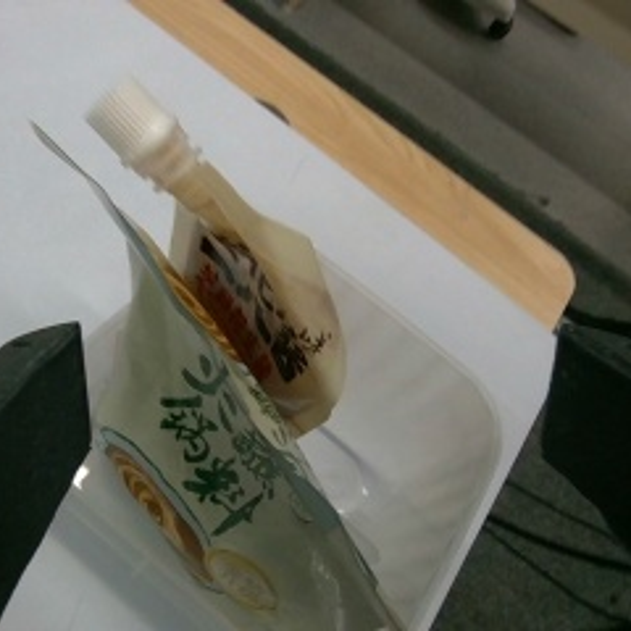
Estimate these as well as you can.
[INFO] the white cap width (real) (centimetres): 1.6
[INFO] the packet at x=245, y=261 observed depth (centimetres): 14.4
[INFO] the white cap camera distance (centimetres): 14.2
[INFO] Euclidean the packet at x=245, y=261–the white cap at x=143, y=132 (centimetres): 4.1
[INFO] longest side of the white cap (centimetres): 2.8
